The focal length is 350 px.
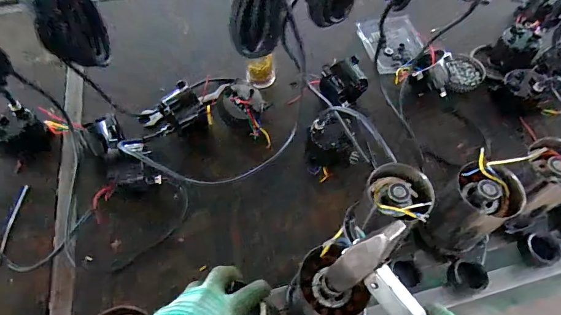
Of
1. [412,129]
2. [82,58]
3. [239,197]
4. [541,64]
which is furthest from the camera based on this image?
[541,64]

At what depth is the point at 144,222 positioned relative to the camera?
2.102 ft

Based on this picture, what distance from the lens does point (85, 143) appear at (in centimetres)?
66.1

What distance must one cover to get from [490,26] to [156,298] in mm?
1067

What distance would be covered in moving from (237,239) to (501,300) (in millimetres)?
1117

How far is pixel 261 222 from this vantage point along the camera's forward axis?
648 millimetres

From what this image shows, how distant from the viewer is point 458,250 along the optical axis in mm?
577

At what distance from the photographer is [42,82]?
0.76 meters

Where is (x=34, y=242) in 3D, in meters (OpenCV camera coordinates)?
(-0.461, 0.161, 0.658)

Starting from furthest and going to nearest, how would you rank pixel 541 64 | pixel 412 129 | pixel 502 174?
1. pixel 541 64
2. pixel 412 129
3. pixel 502 174

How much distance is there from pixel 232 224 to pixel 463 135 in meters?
0.51

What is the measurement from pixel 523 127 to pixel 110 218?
0.86 m

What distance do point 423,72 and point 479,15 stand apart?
0.40 m

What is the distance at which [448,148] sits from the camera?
2.402ft

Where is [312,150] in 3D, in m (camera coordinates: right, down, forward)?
(0.064, -0.014, 0.706)

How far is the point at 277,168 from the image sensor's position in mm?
682

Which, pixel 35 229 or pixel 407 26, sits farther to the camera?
pixel 407 26

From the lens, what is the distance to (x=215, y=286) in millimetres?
397

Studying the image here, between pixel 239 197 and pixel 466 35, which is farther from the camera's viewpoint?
pixel 466 35

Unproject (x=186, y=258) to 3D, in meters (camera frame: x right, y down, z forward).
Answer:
(-0.165, 0.178, 0.615)

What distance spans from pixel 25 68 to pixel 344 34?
70.1 cm

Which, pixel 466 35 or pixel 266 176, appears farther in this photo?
pixel 466 35

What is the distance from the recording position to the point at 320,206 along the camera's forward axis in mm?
687
